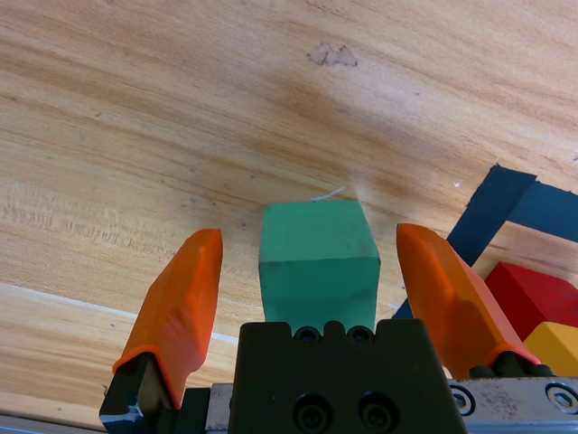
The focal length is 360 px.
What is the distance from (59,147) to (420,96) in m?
0.138

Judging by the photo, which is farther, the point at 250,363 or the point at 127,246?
the point at 127,246

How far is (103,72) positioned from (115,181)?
4.2cm

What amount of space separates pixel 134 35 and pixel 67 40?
0.023 m

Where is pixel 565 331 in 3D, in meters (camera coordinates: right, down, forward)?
(0.101, 0.041, 0.128)

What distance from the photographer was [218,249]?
0.130 metres

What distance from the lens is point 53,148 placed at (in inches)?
5.40

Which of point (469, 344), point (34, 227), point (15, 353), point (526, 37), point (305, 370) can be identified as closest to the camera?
point (305, 370)

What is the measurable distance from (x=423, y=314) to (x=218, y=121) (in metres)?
0.099

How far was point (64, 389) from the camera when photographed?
21.4cm

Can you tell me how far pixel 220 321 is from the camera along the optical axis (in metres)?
0.185

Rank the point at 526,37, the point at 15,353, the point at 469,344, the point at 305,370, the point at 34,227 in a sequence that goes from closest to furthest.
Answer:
the point at 305,370 → the point at 469,344 → the point at 526,37 → the point at 34,227 → the point at 15,353

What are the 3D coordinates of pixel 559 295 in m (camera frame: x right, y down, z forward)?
(0.119, 0.033, 0.155)

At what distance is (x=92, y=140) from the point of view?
0.445 ft

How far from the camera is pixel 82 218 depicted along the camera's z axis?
0.153 meters

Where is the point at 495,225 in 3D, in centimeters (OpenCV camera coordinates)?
(9.1, 0.3, 15.6)

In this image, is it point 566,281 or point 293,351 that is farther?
point 566,281

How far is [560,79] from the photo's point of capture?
0.409 ft

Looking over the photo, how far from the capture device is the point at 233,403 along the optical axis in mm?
65

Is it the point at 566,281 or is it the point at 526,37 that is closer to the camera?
the point at 526,37

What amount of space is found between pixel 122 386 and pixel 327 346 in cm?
4.5

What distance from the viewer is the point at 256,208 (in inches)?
5.94

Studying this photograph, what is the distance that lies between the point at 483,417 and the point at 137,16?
14.4 centimetres
